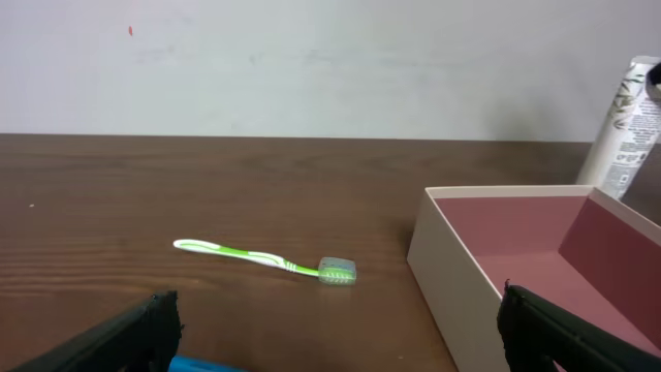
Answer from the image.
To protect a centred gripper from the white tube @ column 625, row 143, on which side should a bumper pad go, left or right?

right

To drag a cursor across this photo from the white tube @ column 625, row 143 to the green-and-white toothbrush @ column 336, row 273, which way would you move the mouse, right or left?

left

